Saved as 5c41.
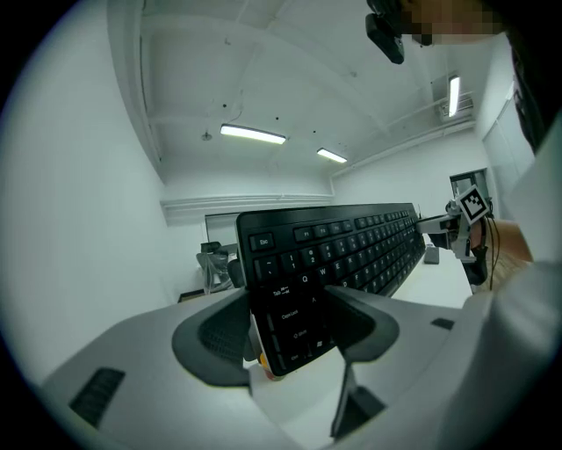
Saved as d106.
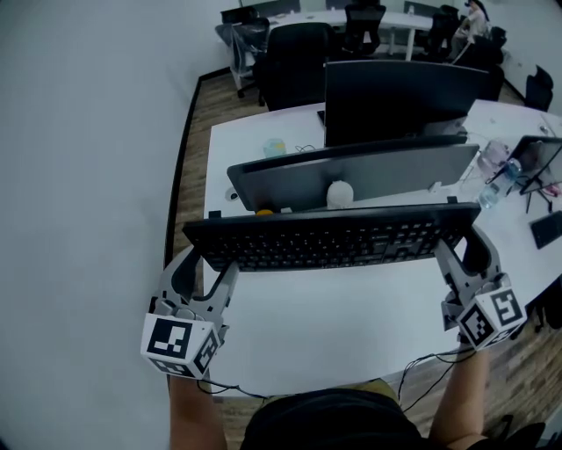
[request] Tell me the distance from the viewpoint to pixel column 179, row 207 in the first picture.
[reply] About 2.53 meters from the camera.
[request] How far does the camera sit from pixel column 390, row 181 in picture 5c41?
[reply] Approximately 3.26 meters.
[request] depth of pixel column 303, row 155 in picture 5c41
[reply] 3.82 meters.
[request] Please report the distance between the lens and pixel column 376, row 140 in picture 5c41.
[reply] Depth: 3.26 meters.
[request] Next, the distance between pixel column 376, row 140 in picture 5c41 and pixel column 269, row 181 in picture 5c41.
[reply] Somewhere around 3.66 meters.
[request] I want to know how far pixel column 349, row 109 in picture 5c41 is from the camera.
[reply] Depth: 2.23 meters.
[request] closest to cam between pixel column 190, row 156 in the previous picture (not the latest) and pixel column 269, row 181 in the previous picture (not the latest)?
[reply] That's pixel column 190, row 156 in the previous picture (not the latest).
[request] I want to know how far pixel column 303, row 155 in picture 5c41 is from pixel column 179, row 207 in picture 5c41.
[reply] It's about 3.72 meters.
